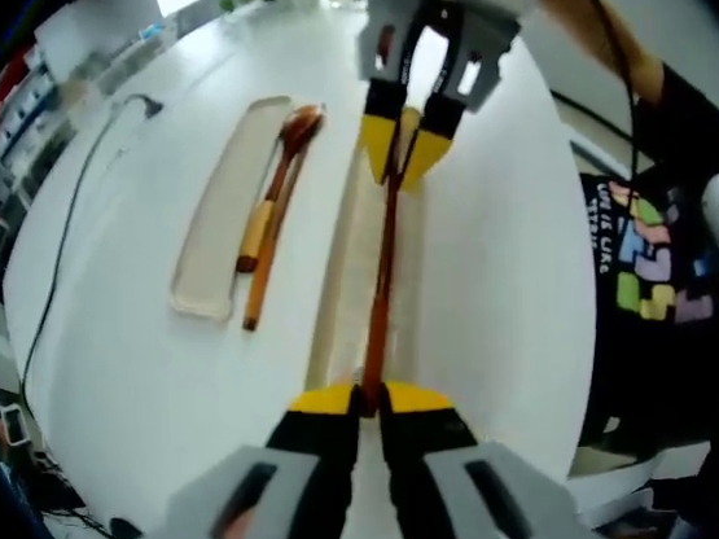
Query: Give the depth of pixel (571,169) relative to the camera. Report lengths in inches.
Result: 8.0
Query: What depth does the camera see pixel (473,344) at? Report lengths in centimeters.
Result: 14.8
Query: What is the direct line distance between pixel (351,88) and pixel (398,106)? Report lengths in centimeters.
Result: 17.3
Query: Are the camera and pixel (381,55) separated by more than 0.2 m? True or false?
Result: False.
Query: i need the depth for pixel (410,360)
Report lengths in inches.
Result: 5.8
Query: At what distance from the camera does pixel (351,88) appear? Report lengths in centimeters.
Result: 26.0
